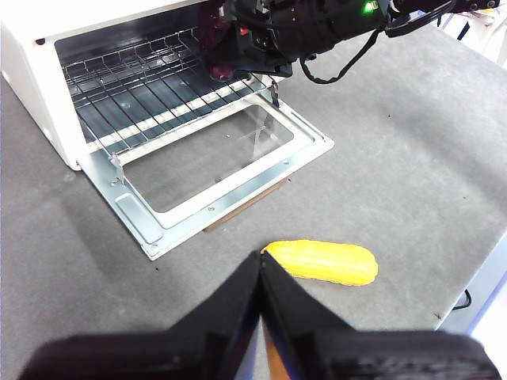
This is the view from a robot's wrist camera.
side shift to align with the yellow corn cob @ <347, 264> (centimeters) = right 9.7
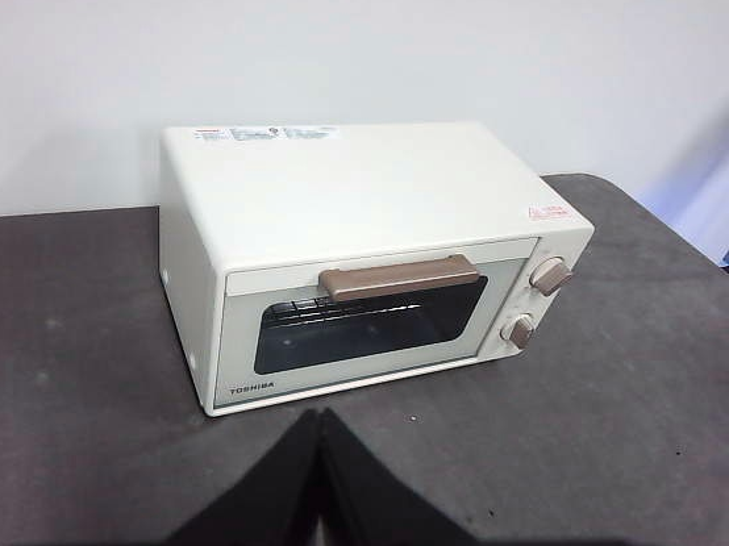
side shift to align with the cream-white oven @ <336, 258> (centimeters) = right 1.3
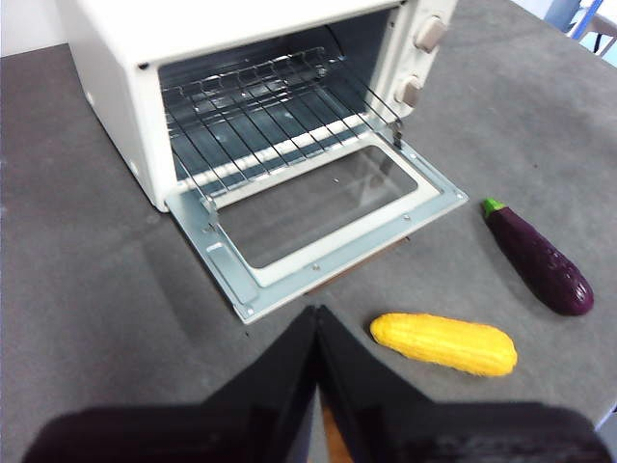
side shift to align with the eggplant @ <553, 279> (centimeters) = right 24.8
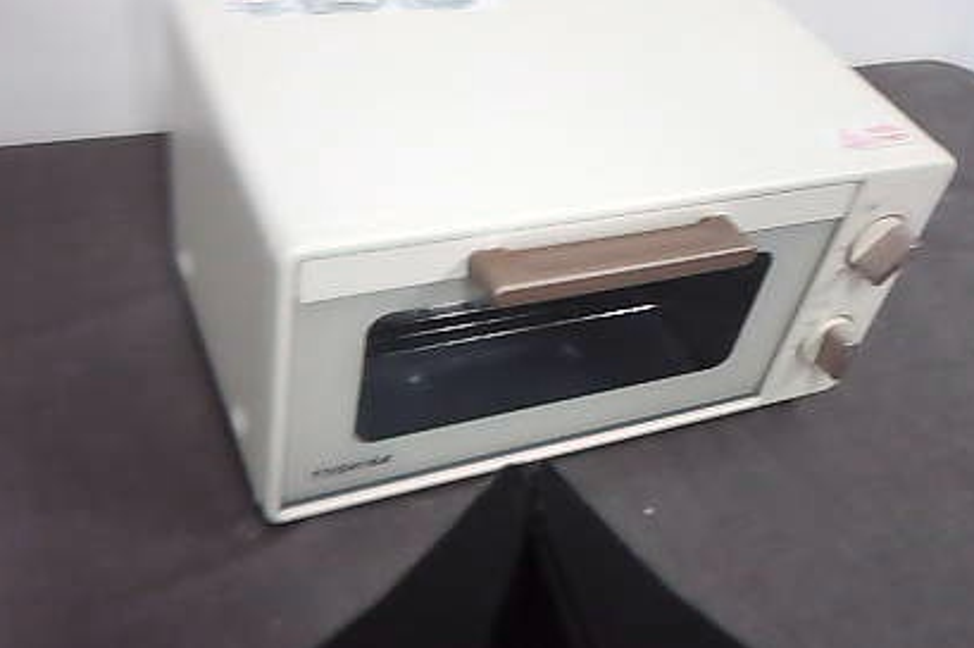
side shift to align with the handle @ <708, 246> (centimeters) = right 8.1
